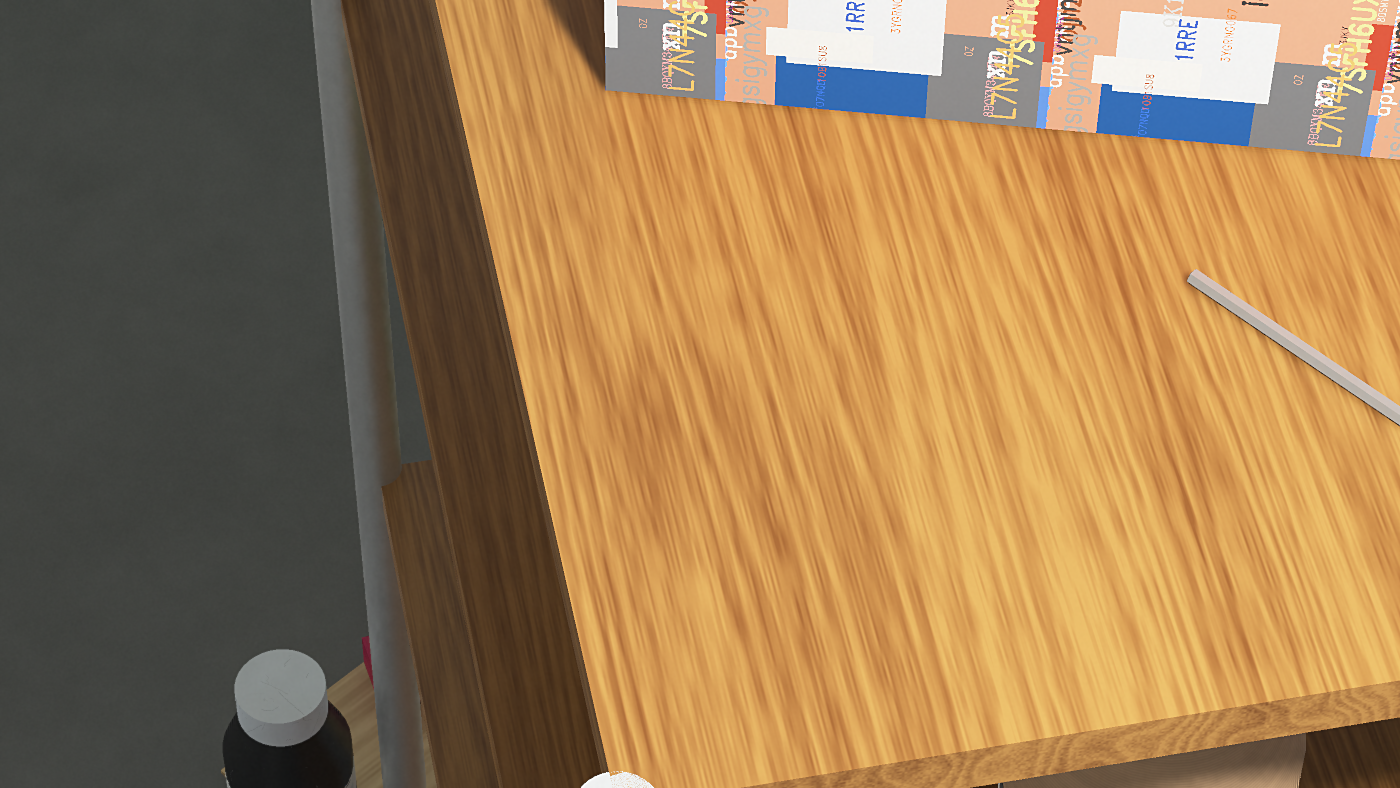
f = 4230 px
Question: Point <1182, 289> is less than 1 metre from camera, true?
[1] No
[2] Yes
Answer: [2] Yes

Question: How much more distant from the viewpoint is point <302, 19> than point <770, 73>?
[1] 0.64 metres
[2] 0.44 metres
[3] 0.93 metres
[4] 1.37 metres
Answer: [3] 0.93 metres

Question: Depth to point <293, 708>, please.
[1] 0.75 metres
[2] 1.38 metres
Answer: [2] 1.38 metres

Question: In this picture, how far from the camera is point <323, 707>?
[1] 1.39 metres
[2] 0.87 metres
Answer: [1] 1.39 metres

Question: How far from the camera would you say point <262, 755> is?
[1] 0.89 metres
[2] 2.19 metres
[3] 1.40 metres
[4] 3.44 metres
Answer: [3] 1.40 metres

